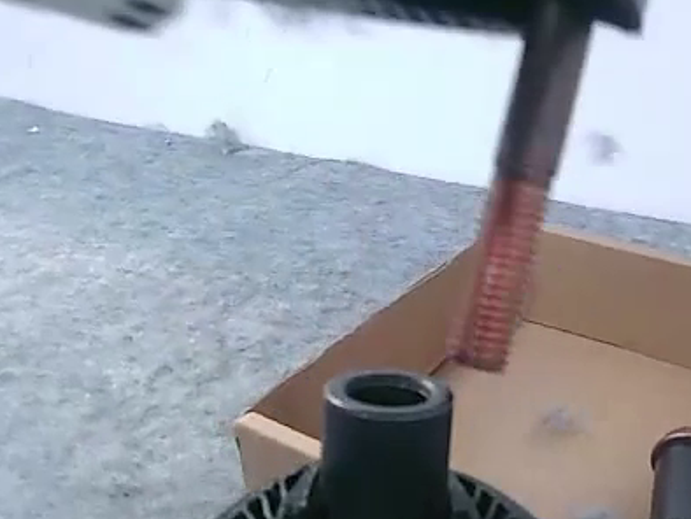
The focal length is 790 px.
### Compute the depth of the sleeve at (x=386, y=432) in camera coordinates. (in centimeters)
The camera is 10.4 cm from the sleeve at (x=386, y=432).

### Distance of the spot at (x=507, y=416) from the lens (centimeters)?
25.1 cm from the camera.

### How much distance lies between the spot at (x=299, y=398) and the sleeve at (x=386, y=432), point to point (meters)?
Somewhere around 0.116 m.

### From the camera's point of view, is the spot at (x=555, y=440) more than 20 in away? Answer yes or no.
No

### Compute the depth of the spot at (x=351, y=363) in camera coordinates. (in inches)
I'd estimate 9.3 in.

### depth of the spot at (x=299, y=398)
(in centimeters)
Roughly 21.8 cm from the viewpoint.

